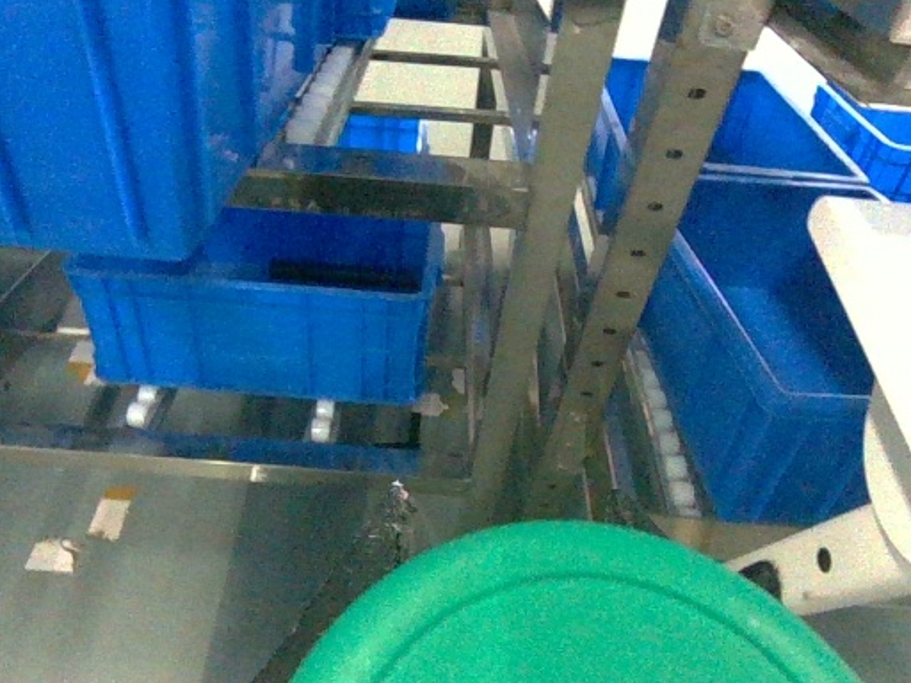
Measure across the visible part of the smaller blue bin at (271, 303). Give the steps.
Real size ≈ 41.4 cm
Opposite edges: (75, 289), (427, 315)
Size in pixels = √((427 − 75)² + (315 − 289)²) = 353 px
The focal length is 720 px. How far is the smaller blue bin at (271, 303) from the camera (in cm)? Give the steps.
Distance = focal length × real size / size in pixels = 720 × 41.4 / 353 = 84.4 cm
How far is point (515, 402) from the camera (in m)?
0.733
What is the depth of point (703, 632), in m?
0.073
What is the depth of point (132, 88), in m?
0.348
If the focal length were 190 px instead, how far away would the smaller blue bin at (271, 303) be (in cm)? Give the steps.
Distance = focal length × real size / size in pixels = 190 × 41.4 / 353 = 22.3 cm
